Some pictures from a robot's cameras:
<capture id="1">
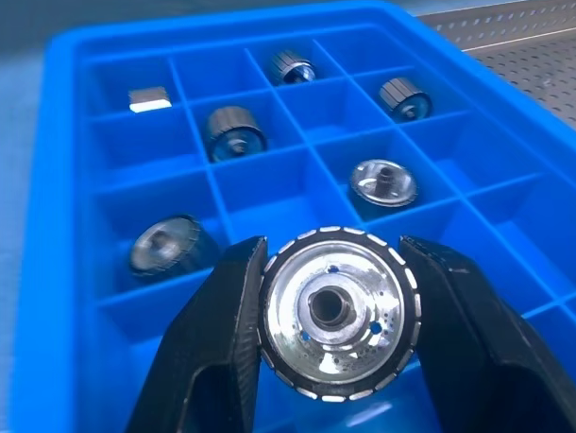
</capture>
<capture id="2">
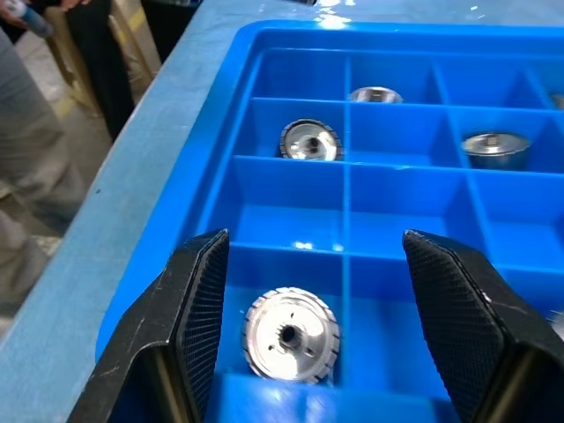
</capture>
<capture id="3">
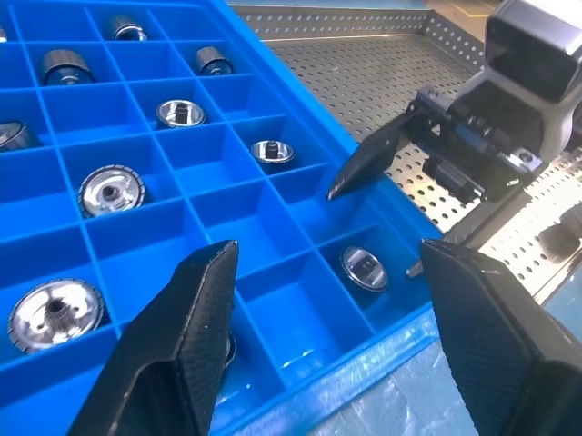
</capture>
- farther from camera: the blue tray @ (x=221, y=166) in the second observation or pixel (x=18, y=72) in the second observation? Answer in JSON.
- {"estimate": "pixel (x=18, y=72) in the second observation"}
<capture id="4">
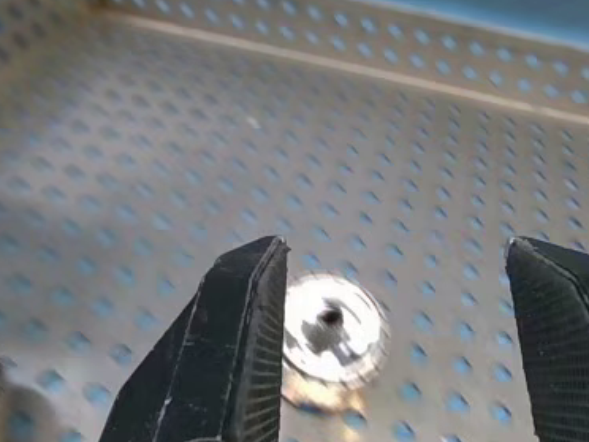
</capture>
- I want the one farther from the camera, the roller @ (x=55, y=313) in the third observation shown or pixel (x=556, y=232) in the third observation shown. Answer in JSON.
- {"estimate": "pixel (x=556, y=232) in the third observation shown"}
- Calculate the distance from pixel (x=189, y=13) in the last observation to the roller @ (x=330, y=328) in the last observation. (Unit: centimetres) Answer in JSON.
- {"estimate_cm": 23.0}
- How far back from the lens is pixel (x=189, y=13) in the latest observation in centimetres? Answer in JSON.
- {"estimate_cm": 35.3}
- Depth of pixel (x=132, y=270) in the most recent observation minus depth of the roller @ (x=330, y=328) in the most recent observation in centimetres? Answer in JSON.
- {"estimate_cm": 3.0}
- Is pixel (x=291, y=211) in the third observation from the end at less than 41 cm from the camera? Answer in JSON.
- {"estimate": true}
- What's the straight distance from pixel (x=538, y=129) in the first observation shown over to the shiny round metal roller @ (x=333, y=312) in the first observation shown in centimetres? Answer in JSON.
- {"estimate_cm": 15.5}
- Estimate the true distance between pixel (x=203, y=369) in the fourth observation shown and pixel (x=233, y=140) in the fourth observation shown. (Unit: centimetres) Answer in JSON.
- {"estimate_cm": 22.1}
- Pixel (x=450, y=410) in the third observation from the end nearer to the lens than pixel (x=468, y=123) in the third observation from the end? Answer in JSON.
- {"estimate": true}
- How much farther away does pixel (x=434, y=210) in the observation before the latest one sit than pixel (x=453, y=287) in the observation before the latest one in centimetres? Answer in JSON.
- {"estimate_cm": 25.5}
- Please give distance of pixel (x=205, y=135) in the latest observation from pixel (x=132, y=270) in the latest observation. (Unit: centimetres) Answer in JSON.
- {"estimate_cm": 8.4}
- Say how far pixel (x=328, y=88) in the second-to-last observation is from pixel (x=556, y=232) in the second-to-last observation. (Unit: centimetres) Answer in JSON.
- {"estimate_cm": 29.3}
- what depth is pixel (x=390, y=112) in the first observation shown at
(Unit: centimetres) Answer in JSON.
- {"estimate_cm": 22.5}
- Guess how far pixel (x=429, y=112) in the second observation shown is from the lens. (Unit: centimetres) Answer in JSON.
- {"estimate_cm": 18.2}
